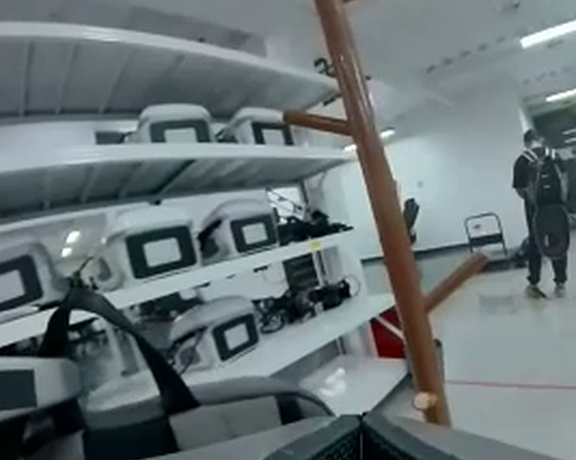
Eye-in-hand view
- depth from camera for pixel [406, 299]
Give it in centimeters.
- 32.1 cm
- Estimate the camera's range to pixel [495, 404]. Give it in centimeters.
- 126.0 cm
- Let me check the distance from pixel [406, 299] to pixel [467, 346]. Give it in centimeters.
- 219.3 cm
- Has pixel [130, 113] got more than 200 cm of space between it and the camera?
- no
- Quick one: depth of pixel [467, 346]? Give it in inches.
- 79.5 in
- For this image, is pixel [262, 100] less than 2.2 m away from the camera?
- yes
